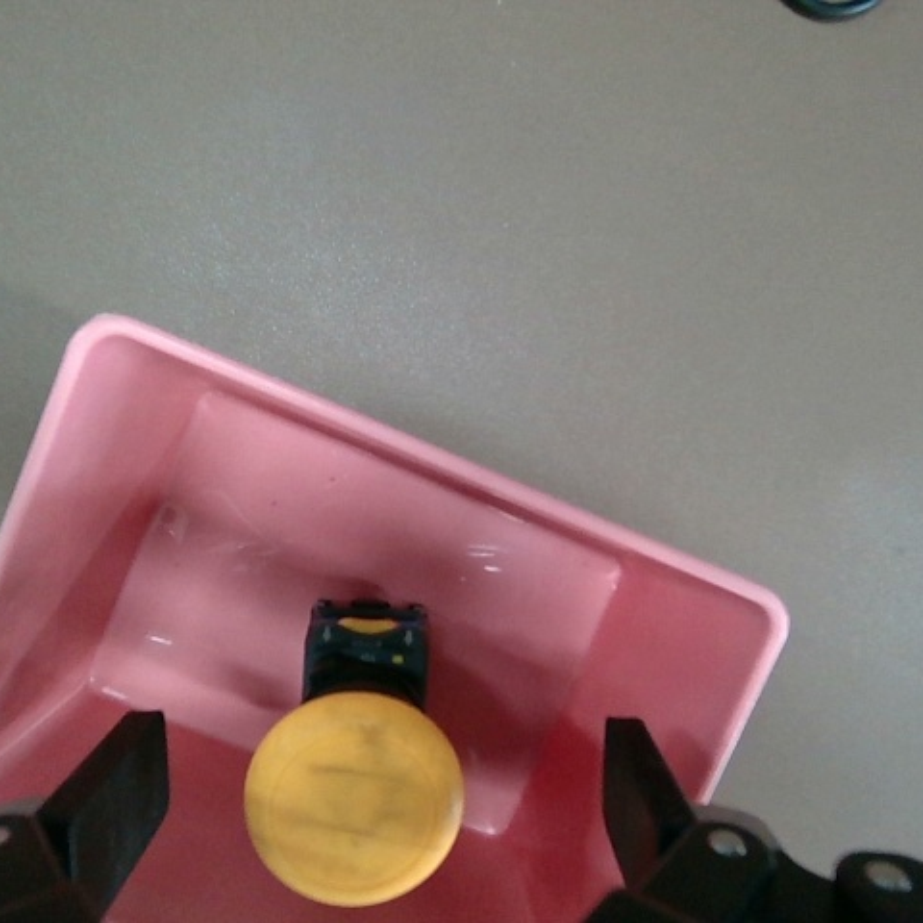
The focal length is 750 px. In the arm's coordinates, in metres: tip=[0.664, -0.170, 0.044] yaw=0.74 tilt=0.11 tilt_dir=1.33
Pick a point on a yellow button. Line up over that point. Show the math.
Yellow button: at (356, 789)
Spot straight below the gripper: (392, 735)
Gap right in the picture: about -0.007 m
Gap up in the picture: about 0.007 m (measured parallel to the ground, though from here the point appears below the landing spot)
Picture right, in the arm's axes = (cos(yaw), sin(yaw)) = (cos(0.74), sin(0.74)) = (0.738, 0.674)
Picture up, in the arm's axes = (-sin(yaw), cos(yaw)) = (-0.674, 0.738)
Move = gap right * picture right + gap up * picture up = -0.007 * (0.738, 0.674) + 0.007 * (-0.674, 0.738) = (-0.010, 0.000) m
New position = tip + move = (0.664, -0.170) + (-0.010, 0.000) = (0.654, -0.170) m
Length of the move = sqrt((-0.010)^2 + 0.000^2) = 0.010 m
Lined up already (within 0.02 m)? 0.010 < 0.02, so yes
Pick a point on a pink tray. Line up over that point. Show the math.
Pink tray: at (52, 483)
Spot straight below the gripper: (392, 735)
Gap right in the picture: about -0.062 m
Gap up in the picture: about 0.058 m
Picture right, in the arm's axes = (cos(yaw), sin(yaw)) = (cos(0.74), sin(0.74)) = (0.738, 0.674)
Picture up, in the arm's axes = (-sin(yaw), cos(yaw)) = (-0.674, 0.738)
Move = gap right * picture right + gap up * picture up = -0.062 * (0.738, 0.674) + 0.058 * (-0.674, 0.738) = (-0.085, 0.001) m
New position = tip + move = (0.664, -0.170) + (-0.085, 0.001) = (0.579, -0.169) m
Length of the move = sqrt((-0.085)^2 + 0.001^2) = 0.085 m
Lined up already (within 0.02 m)? 0.085 >= 0.02, so no
